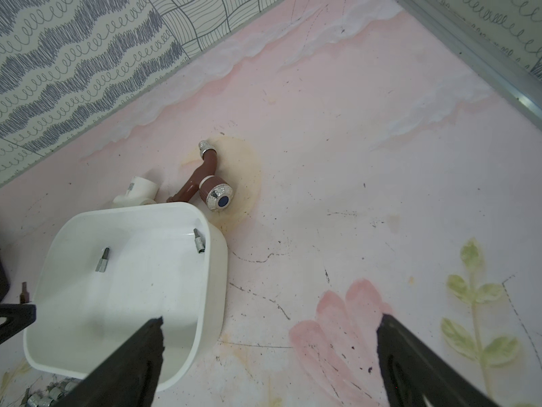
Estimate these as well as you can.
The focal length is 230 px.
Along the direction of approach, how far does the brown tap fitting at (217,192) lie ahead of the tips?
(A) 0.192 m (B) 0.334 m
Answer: (A)
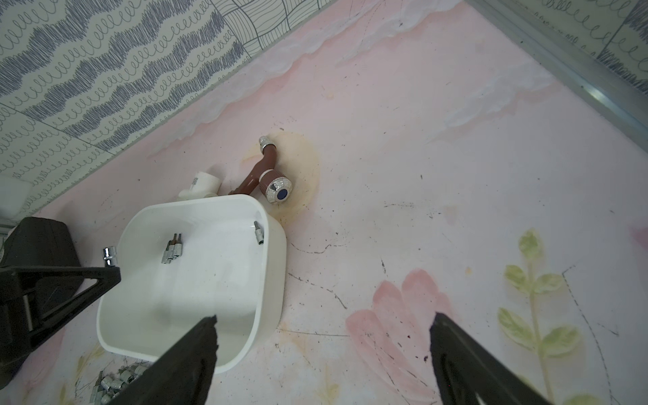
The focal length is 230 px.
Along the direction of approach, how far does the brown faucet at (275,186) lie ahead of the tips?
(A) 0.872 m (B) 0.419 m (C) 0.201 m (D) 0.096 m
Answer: (C)
